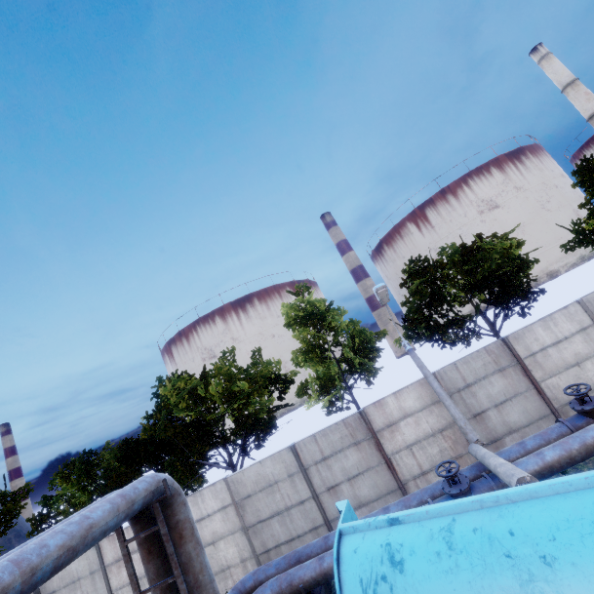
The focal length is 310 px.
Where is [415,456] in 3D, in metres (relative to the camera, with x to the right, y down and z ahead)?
(4.19, 5.68, 11.15)

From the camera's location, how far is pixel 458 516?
5.05 meters

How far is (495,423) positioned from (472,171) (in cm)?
8108

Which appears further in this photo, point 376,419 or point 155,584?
point 376,419

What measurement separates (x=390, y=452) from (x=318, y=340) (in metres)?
7.67

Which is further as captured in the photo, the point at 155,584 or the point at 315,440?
the point at 315,440

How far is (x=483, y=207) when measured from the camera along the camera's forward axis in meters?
74.0

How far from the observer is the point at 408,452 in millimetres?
11220

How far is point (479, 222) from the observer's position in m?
74.1

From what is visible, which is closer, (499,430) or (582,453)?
(582,453)

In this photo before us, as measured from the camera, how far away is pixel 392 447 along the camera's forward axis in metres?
11.3

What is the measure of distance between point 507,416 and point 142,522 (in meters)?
11.6

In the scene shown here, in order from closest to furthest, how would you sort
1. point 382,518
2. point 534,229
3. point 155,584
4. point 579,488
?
1. point 579,488
2. point 382,518
3. point 155,584
4. point 534,229

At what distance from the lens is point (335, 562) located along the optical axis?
563cm

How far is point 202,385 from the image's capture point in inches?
575

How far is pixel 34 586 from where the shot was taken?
4197 millimetres

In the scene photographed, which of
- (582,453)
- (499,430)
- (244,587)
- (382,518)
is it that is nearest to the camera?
(382,518)

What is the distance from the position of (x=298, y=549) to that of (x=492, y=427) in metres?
7.54

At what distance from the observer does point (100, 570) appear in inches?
473

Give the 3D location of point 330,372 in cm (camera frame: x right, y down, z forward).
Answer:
(205, 474, 1964)

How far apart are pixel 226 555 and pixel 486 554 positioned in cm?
1058

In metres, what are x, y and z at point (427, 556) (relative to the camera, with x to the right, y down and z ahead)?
(1.99, 3.97, 4.83)

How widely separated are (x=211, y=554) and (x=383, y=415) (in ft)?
26.8
